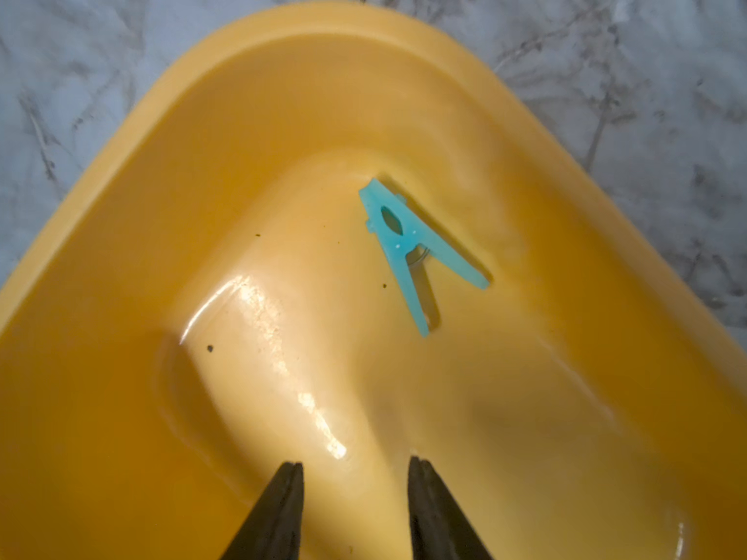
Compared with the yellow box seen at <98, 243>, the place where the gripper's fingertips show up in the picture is lower.
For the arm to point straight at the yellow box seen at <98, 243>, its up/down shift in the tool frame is 6.2 centimetres up.
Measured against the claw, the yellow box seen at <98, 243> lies left.
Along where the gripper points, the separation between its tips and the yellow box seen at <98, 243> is 1.3 centimetres.
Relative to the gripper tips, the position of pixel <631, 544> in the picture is lower.
